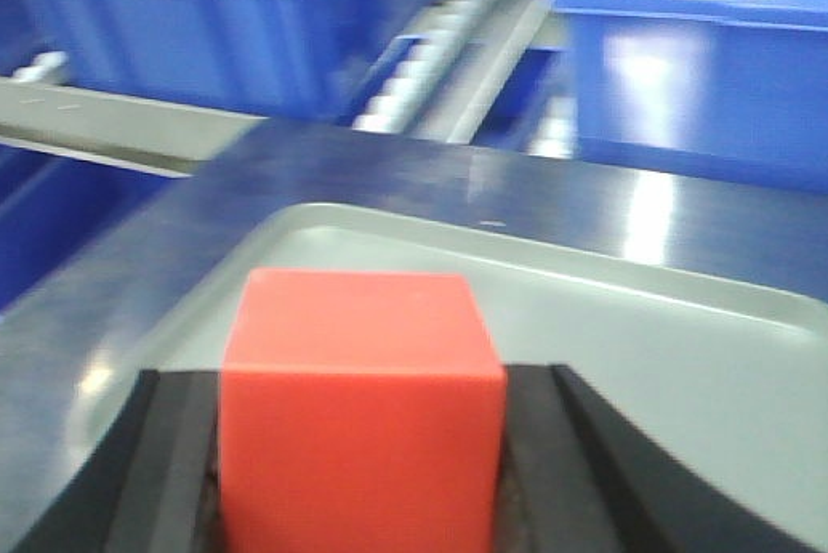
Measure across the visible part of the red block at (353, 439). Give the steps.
Real span ≈ 3.5 cm
Endpoints: (219, 436), (502, 443)
Span in the image = √((502 − 219)² + (443 − 436)²) = 283 px
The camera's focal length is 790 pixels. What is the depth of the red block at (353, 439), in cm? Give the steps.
Depth = focal length × real span ÷ span in the image = 790 × 3.5 ÷ 283 = 9.8 cm
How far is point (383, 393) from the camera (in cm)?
9.4
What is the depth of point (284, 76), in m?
0.68
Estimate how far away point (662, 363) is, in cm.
41.6
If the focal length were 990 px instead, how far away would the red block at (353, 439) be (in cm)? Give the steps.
Depth = focal length × real span ÷ span in the image = 990 × 3.5 ÷ 283 = 12.2 cm
